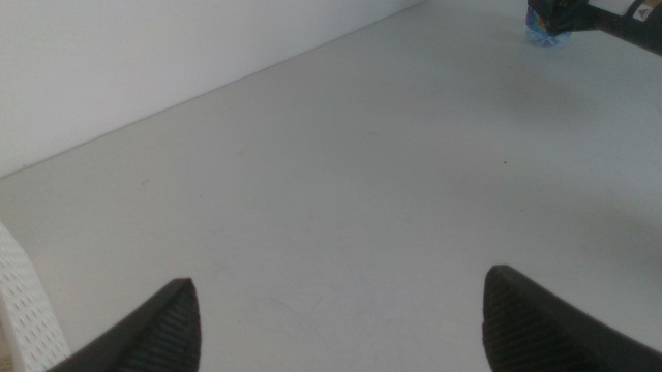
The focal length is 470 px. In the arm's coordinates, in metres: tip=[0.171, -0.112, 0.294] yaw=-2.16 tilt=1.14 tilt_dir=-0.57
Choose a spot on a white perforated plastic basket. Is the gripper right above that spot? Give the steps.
White perforated plastic basket: pixel (33, 332)
Spot straight below the gripper: below the picture
Offset right in the picture ≈ -0.245 m
Offset up in the picture ≈ 0.114 m
Picture right, in the arm's axes = (cos(yaw), sin(yaw)) = (cos(-2.16), sin(-2.16)) = (-0.556, -0.831)
Picture up, in the arm's axes = (-sin(yaw), cos(yaw)) = (0.831, -0.556)
Move = offset right * picture right + offset up * picture up = -0.245 * (-0.556, -0.831) + 0.114 * (0.831, -0.556) = (0.231, 0.140) m
New position = tip + move = (0.171, -0.112) + (0.231, 0.140) = (0.402, 0.028) m
Distance to move = sqrt(0.231^2 + 0.140^2) = 0.270 m
Lined up (within 0.02 m)? 0.270 >= 0.02, so no
